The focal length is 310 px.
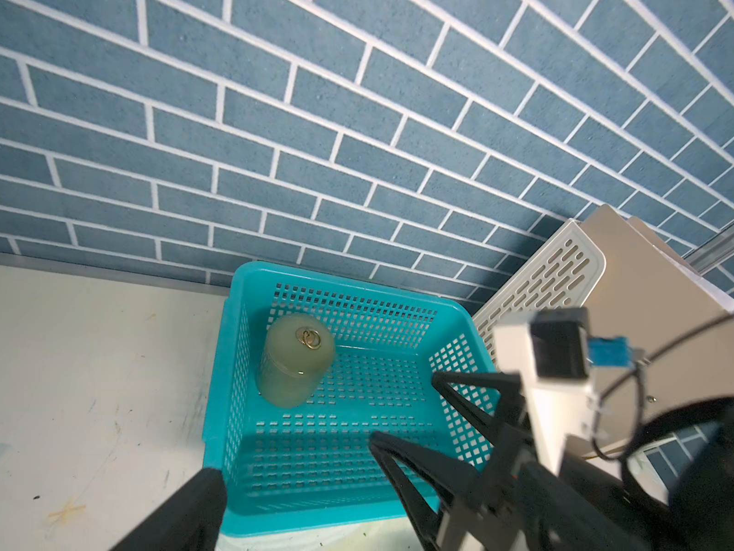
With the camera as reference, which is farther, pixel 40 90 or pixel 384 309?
pixel 384 309

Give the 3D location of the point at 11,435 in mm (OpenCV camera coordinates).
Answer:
(-325, 137, 276)

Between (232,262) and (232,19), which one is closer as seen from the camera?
(232,19)

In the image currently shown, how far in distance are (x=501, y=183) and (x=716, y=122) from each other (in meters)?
0.29

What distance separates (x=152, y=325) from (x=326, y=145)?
0.983 feet

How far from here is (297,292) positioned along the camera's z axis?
40.7 centimetres

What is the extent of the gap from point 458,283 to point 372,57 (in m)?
0.38

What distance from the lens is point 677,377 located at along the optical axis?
0.34m

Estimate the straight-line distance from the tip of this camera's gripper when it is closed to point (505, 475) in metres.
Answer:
0.10

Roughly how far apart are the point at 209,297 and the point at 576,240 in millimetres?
520

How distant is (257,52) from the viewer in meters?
0.30

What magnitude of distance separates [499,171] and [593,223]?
0.14 meters

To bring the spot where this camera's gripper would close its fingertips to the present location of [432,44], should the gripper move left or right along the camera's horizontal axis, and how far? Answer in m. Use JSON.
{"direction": "right", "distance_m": 0.064}

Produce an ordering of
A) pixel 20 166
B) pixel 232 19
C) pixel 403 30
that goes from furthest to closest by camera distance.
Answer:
pixel 20 166 > pixel 403 30 > pixel 232 19

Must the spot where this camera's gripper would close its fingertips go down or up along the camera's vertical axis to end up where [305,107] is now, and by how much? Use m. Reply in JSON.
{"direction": "up", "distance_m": 0.221}

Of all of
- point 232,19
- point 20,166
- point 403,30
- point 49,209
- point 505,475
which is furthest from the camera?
point 49,209

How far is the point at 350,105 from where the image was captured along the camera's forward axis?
34.3 cm

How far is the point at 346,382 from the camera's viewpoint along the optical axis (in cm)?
44.3

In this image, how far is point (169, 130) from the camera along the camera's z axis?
0.33m

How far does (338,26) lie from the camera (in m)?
0.30

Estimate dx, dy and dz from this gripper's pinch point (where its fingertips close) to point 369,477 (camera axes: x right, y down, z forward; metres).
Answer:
(0.002, 0.178, 0.275)

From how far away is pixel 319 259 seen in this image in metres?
0.49

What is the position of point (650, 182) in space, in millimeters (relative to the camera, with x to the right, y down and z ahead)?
(434, -132, 475)

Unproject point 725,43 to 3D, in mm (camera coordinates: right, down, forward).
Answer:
(397, -239, 354)

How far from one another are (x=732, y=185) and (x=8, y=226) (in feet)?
3.39

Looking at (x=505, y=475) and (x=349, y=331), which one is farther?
(x=349, y=331)

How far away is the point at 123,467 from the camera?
29.0cm
